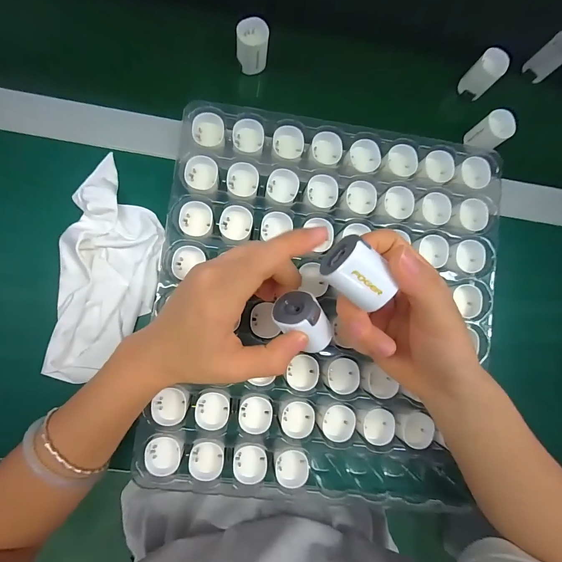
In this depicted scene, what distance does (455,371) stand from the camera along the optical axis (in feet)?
0.624

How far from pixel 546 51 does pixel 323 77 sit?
0.264m

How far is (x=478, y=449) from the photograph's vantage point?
0.231 metres

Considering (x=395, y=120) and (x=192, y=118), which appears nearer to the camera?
(x=192, y=118)

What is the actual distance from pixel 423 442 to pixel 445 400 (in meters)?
0.083

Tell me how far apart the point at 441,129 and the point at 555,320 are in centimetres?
26.9

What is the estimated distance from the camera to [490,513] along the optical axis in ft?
0.823

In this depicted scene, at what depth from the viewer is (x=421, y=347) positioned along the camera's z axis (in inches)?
7.67

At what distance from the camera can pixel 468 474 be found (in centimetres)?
24.6

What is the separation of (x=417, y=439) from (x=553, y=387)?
191 millimetres

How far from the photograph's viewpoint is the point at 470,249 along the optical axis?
307 millimetres

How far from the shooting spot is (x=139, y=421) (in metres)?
0.236

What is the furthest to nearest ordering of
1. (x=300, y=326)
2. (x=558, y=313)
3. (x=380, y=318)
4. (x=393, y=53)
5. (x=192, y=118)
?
1. (x=393, y=53)
2. (x=558, y=313)
3. (x=192, y=118)
4. (x=380, y=318)
5. (x=300, y=326)

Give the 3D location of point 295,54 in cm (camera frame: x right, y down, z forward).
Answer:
(1.9, -34.1, 48.6)

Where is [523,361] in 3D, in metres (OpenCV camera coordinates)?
(0.285, 0.097, 0.375)

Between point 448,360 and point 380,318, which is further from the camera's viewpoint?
point 380,318

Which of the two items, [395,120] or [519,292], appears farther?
[395,120]

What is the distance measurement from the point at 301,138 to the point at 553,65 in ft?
1.016

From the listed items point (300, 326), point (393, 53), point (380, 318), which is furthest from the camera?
point (393, 53)

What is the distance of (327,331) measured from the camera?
0.207 metres

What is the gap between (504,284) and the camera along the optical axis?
0.400m

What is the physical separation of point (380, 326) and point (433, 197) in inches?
5.92

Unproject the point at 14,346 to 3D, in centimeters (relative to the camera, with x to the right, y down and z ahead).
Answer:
(-28.1, 7.0, 30.6)
